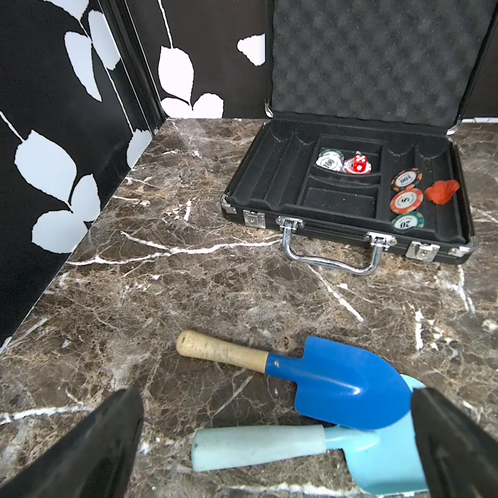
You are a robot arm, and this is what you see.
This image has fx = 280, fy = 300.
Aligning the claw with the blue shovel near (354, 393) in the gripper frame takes 66 mm to the right and 121 mm down.
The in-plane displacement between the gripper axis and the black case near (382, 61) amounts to 155 mm to the right and 123 mm up.
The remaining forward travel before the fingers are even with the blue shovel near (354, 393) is 91 mm.
